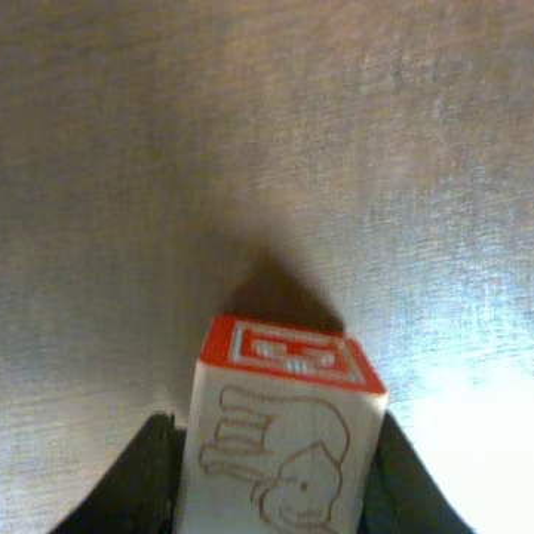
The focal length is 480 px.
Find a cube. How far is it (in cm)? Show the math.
Location: (288, 393)
Endpoints: (189, 422), (374, 450)
Apparent span = sqrt((374 - 189)^2 + (450 - 422)^2) = 187 px
Actual span ≈ 2.9 cm
Depth = focal length * actual span / apparent span = 480 * 2.9 / 187 = 7.4 cm
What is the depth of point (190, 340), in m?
0.11
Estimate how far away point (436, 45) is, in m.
0.09
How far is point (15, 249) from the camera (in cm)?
10.4
